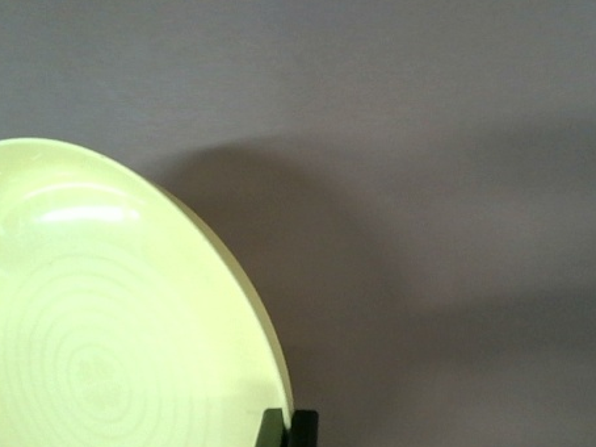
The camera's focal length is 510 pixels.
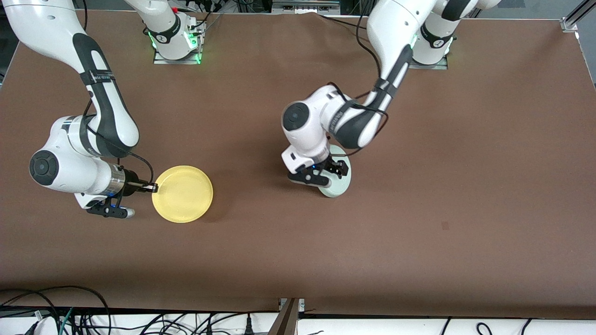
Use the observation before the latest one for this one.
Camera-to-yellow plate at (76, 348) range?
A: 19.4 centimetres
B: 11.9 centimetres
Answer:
A
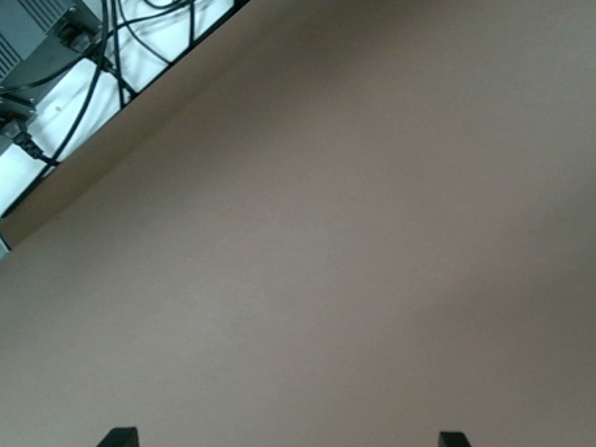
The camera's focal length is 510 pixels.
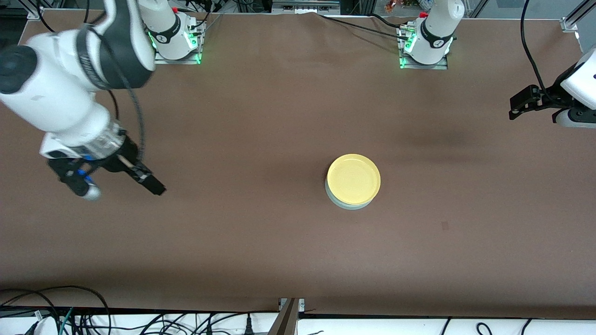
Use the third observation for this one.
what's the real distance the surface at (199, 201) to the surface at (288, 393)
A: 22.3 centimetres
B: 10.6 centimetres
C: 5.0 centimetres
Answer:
A
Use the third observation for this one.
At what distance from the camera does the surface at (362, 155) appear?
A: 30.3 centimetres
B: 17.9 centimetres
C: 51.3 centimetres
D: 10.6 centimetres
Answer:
C
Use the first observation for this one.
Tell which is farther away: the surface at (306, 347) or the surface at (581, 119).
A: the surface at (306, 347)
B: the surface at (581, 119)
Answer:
A
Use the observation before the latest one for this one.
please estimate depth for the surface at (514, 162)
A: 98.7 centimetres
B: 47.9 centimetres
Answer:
B
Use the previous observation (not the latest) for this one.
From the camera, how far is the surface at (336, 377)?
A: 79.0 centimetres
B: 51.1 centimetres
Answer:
B
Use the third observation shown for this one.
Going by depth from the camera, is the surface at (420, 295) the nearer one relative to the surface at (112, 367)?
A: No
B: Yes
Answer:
B
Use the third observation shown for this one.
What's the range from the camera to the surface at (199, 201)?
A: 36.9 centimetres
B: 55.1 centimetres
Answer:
B
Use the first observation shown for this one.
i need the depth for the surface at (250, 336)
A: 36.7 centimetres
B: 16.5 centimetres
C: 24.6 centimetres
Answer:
B
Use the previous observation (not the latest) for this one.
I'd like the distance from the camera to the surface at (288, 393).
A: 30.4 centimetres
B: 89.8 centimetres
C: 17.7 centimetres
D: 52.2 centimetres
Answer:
D
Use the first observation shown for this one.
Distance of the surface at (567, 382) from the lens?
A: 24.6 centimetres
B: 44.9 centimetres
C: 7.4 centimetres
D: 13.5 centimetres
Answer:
A
